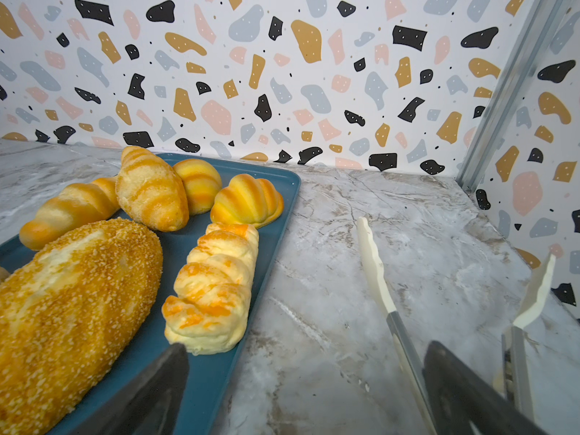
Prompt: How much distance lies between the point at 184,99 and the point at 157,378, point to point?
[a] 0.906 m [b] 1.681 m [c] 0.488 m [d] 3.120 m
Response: c

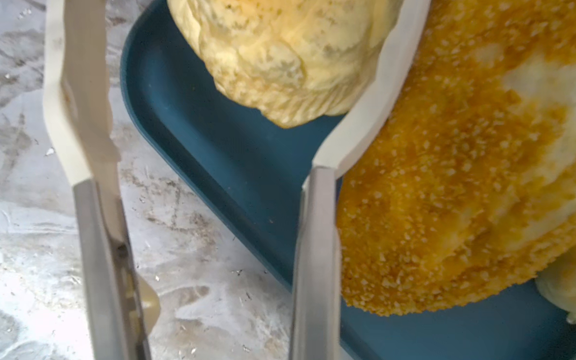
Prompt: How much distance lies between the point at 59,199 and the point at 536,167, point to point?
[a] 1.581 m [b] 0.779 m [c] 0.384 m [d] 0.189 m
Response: d

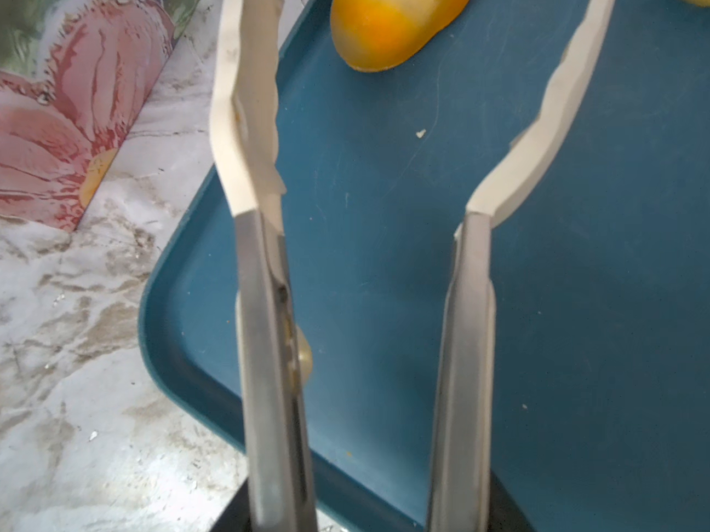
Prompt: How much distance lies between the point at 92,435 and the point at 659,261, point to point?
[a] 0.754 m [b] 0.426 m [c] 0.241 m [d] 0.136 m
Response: c

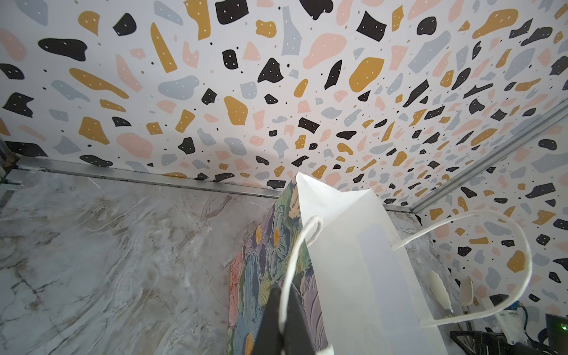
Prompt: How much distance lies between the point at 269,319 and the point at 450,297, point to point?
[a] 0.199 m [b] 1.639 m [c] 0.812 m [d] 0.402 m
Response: c

